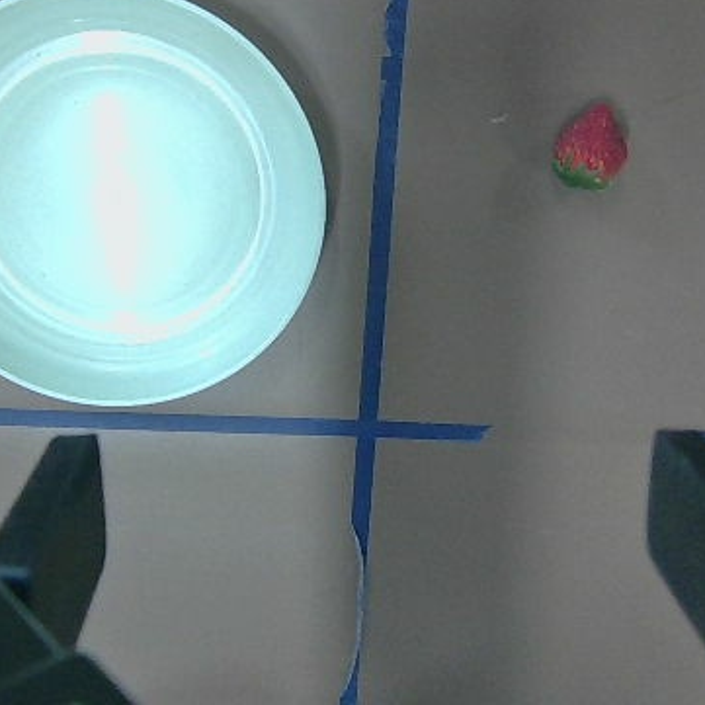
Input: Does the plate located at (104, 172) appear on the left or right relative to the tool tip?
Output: Left
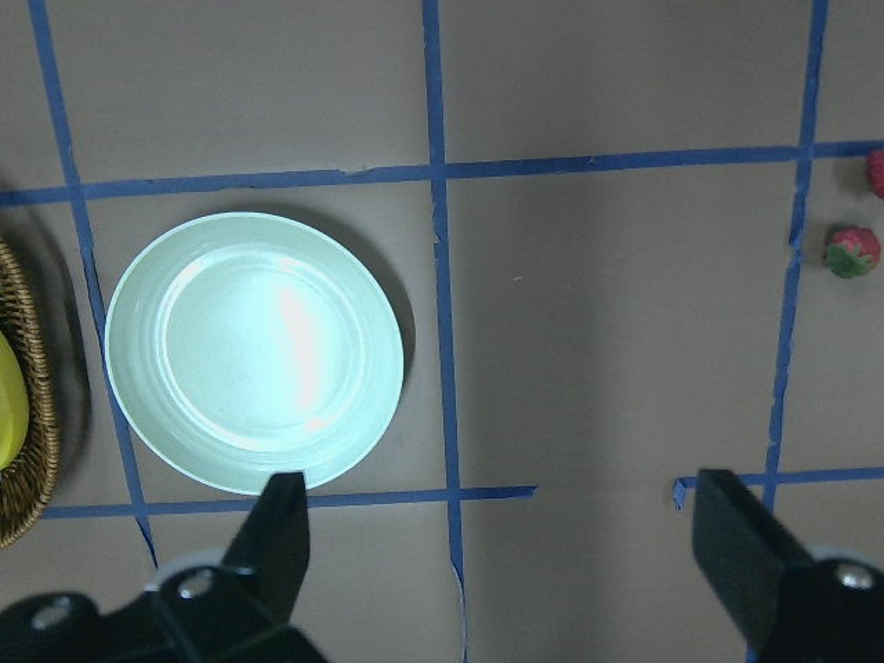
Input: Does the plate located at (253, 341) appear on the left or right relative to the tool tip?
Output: Left
